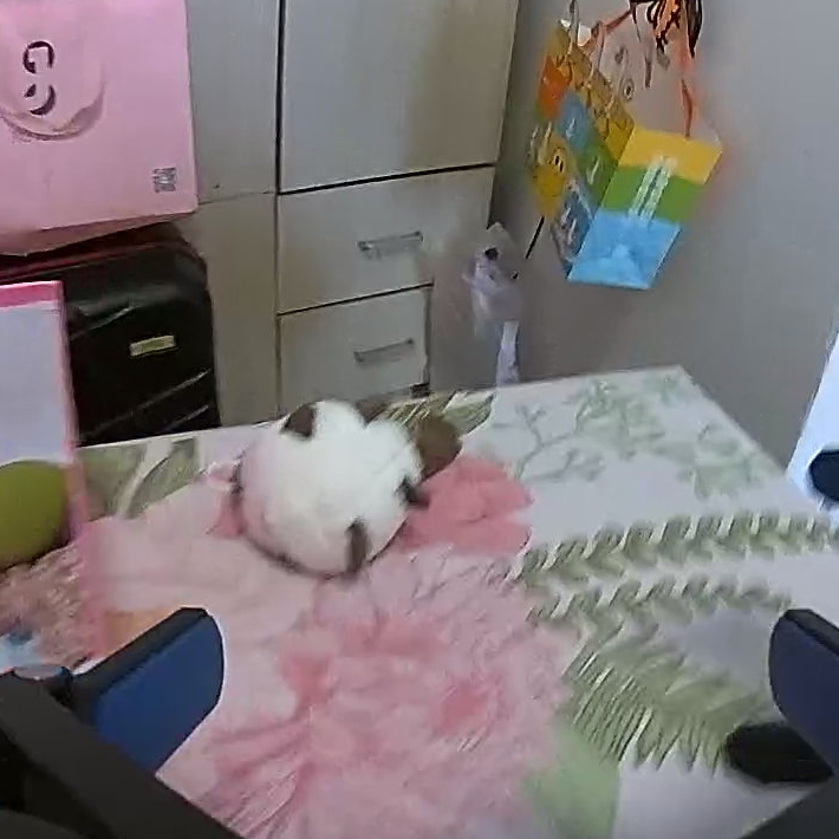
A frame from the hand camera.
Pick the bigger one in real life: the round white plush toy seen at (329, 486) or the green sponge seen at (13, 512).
The round white plush toy.
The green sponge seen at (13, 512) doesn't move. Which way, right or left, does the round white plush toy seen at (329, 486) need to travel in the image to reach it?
Left.
